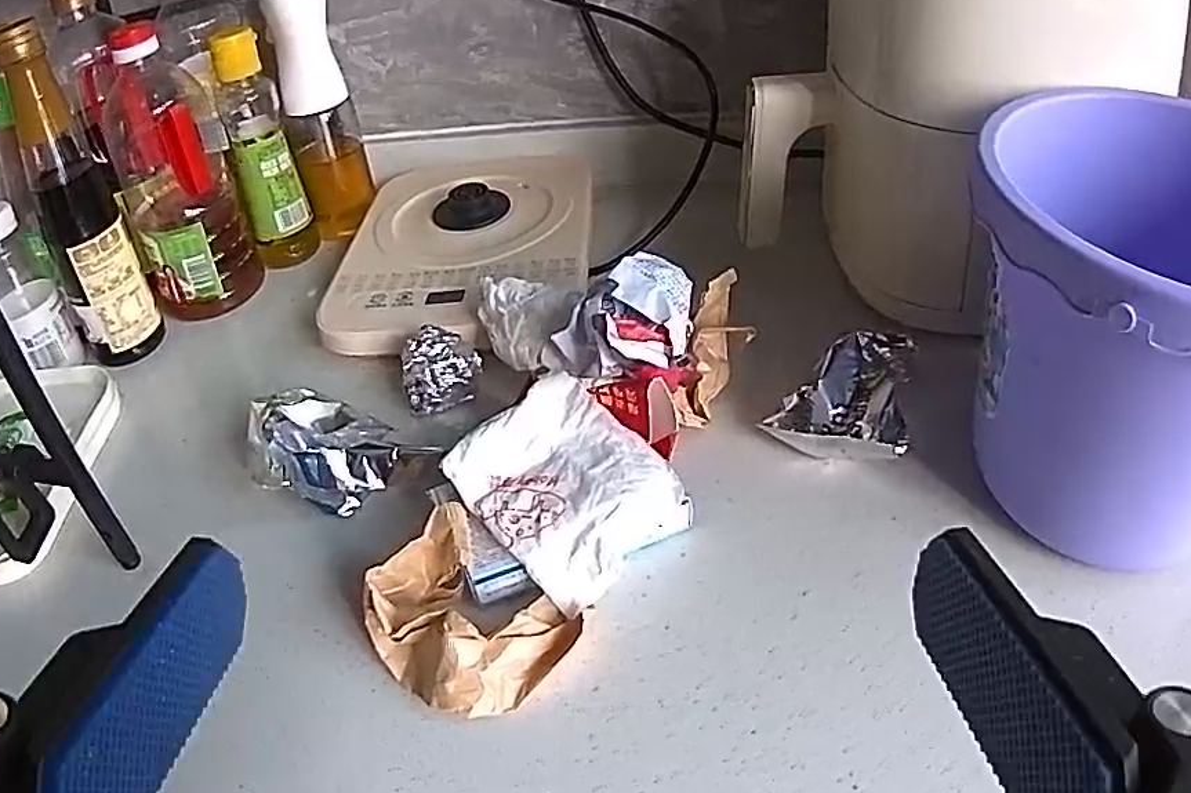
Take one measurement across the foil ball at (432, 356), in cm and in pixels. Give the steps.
Actual size ≈ 4.7 cm
Opposite edges: (420, 328), (455, 406)
Size in the image = √((455 − 420)² + (406 − 328)²) = 85 px
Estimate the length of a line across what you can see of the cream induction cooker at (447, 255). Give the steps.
Actual size ≈ 17.5 cm
Opposite edges: (336, 270), (590, 236)
Size in the image = √((590 − 336)² + (270 − 236)²) = 256 px
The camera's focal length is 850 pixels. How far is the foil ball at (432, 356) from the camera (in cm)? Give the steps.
Distance from the camera = focal length × actual size / size in the image = 850 × 4.7 / 85 = 47.0 cm
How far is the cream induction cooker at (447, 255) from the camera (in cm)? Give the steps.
Distance from the camera = focal length × actual size / size in the image = 850 × 17.5 / 256 = 58.1 cm
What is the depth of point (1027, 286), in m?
0.28
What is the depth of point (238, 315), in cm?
58.5
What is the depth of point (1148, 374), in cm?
24.3
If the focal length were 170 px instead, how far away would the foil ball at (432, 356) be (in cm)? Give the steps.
Distance from the camera = focal length × actual size / size in the image = 170 × 4.7 / 85 = 9.4 cm
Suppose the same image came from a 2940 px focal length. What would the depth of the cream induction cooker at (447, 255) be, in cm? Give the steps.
Distance from the camera = focal length × actual size / size in the image = 2940 × 17.5 / 256 = 201.0 cm
